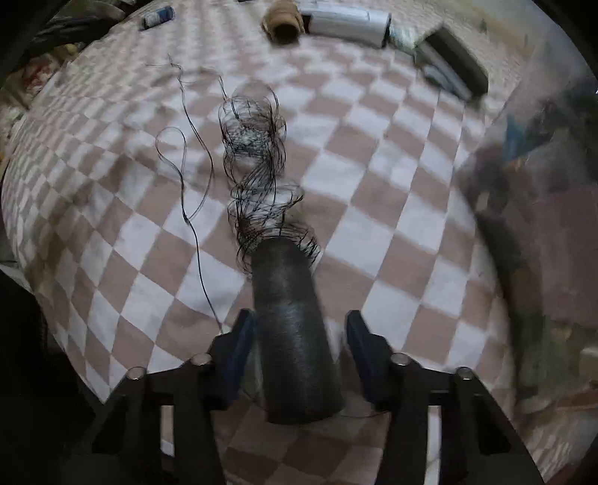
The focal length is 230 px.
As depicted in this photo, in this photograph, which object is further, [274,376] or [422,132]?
[422,132]

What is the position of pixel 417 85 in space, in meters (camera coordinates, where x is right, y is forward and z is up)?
(0.150, 0.208, 0.222)

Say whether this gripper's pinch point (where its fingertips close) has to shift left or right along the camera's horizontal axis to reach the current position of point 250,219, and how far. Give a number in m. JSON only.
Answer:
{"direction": "left", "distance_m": 0.037}

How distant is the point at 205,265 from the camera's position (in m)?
0.148

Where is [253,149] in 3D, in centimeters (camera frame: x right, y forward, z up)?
(-3.9, 17.0, 8.8)

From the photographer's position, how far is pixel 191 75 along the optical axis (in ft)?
0.660

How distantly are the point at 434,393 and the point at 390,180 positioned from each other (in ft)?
0.517

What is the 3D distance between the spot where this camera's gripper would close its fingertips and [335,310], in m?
0.027

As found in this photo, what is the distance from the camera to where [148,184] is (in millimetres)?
162

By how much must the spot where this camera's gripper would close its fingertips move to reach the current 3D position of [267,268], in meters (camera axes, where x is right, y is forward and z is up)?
(-0.019, -0.007, 0.030)

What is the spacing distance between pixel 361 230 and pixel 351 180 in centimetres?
4.0

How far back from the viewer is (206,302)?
0.142 m

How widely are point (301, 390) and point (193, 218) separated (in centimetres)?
13.6

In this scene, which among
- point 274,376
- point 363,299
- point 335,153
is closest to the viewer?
point 274,376

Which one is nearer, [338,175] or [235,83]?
[338,175]

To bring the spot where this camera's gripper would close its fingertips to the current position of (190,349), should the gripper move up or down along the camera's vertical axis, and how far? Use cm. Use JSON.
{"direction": "down", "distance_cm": 2.6}

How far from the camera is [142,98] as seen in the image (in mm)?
193

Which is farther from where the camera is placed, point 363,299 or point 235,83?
point 235,83

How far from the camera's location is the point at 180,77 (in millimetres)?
201

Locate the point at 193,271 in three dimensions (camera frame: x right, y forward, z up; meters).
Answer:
(-0.074, 0.147, -0.010)

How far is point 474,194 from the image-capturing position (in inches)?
6.56

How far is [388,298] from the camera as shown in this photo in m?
0.148

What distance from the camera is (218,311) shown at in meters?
0.142

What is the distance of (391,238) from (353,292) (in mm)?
49

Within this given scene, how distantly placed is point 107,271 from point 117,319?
0.041 meters

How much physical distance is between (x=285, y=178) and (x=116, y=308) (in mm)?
169

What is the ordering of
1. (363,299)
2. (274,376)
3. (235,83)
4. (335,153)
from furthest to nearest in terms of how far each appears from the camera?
(235,83) > (335,153) > (363,299) > (274,376)
